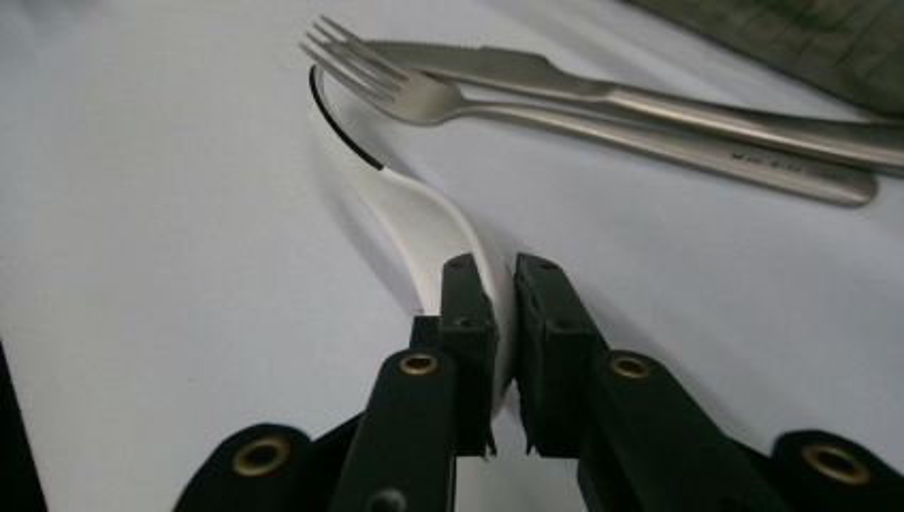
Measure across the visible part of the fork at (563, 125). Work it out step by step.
Real size ≈ 20.3 cm
Opposite edges: (305, 52), (849, 206)
Apparent size = √((849 − 305)² + (206 − 52)²) = 565 px
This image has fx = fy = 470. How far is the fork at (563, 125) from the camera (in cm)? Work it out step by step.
Depth = focal length × real size / apparent size = 470 × 20.3 / 565 = 16.9 cm
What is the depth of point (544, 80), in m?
0.170
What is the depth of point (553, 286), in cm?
8.8
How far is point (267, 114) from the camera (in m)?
0.195
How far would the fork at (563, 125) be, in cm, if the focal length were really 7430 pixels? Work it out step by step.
Depth = focal length × real size / apparent size = 7430 × 20.3 / 565 = 267.0 cm
